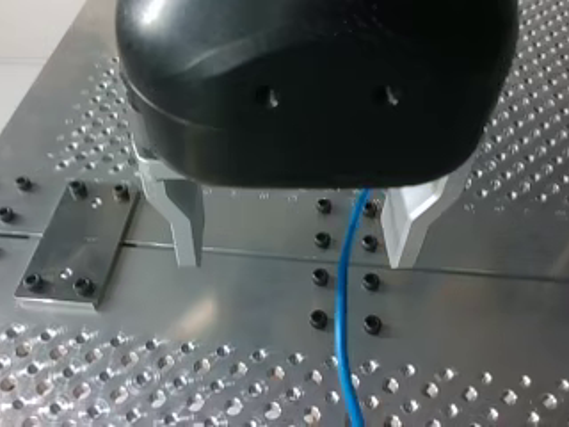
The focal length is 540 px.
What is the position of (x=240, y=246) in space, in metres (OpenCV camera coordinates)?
(-0.028, 0.021, 0.346)

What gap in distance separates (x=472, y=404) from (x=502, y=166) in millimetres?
191

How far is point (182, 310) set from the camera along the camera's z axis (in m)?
0.312

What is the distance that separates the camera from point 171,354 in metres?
0.292

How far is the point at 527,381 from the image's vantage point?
289mm

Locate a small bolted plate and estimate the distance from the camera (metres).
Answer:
[79, 248], 0.334 metres

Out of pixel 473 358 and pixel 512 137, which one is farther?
pixel 512 137

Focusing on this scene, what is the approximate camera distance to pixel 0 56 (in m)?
1.657

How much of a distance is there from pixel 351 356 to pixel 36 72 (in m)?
1.658

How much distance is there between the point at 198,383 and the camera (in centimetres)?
28.1

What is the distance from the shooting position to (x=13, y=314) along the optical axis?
0.306m

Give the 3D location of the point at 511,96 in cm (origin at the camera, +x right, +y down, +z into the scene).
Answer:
(18.6, -9.6, 46.2)

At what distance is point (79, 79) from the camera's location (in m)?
0.466

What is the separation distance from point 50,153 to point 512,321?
1.098 feet

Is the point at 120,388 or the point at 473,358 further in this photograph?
the point at 473,358

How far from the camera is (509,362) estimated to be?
297 millimetres

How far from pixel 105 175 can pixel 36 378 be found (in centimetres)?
15.7

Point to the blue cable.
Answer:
[342,338]

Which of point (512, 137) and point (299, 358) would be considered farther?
point (512, 137)
